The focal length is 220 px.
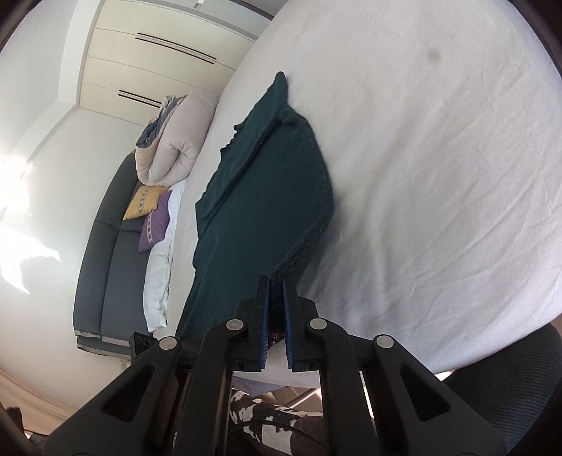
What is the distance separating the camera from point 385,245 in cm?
15.4

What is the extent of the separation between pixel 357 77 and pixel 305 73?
176 mm

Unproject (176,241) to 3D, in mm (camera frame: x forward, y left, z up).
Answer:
(1139, 555, -55)

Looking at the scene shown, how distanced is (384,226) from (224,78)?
269.5 cm

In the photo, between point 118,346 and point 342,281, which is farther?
point 118,346

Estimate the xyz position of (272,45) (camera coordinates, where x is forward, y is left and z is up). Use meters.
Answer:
(0.649, 0.012, 0.757)

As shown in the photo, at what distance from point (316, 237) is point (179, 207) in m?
1.39

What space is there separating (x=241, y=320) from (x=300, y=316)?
0.02m

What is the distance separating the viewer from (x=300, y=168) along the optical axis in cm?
26.9

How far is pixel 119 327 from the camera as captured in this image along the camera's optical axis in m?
1.36

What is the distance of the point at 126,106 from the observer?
2150 millimetres

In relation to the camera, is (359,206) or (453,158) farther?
(359,206)

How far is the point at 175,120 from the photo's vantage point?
4.241ft

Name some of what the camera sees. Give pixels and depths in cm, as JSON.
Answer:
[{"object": "rolled duvet", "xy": [175, 139], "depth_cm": 125.2}, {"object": "dark sofa", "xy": [116, 245], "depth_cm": 157.0}, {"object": "yellow cushion", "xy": [142, 202], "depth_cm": 160.7}, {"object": "purple cushion", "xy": [157, 223], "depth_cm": 146.2}]

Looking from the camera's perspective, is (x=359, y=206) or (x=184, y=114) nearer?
(x=359, y=206)

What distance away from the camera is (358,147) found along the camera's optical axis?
0.670 feet

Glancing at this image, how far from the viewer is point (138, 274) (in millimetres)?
1551

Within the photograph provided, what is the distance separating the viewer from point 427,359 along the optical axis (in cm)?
9.8
